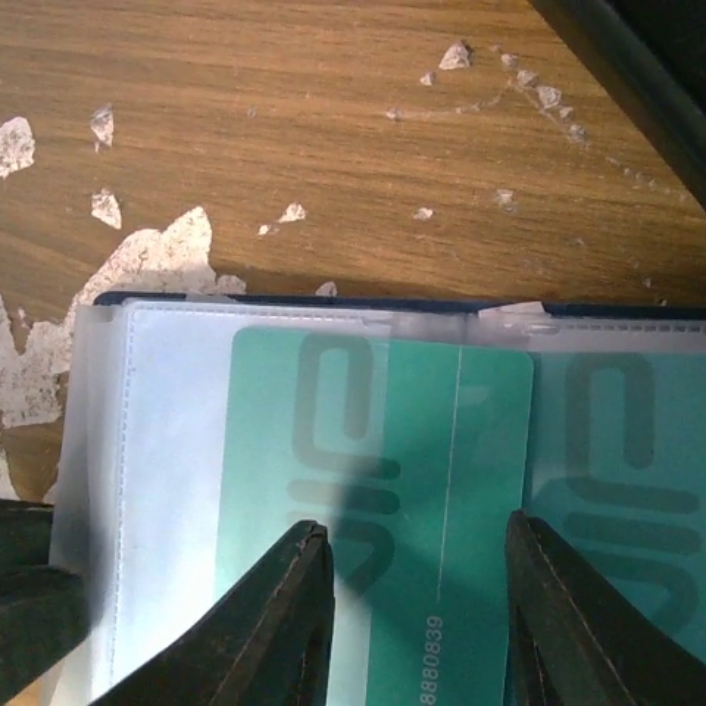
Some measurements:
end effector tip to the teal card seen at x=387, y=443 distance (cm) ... 1.9
